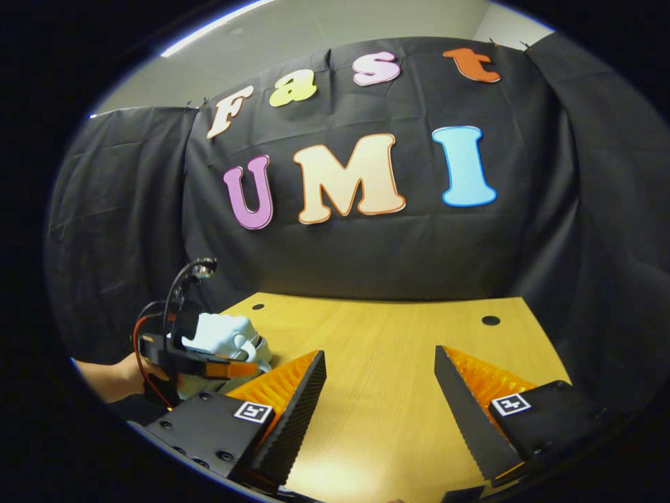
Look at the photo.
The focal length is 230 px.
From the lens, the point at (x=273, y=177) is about 78.2 cm away.
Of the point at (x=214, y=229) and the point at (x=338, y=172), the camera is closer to the point at (x=338, y=172).
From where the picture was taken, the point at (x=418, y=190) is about 62.0 cm away.
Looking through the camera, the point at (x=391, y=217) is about 66.9 cm away.
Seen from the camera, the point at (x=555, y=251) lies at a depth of 47.9 cm.
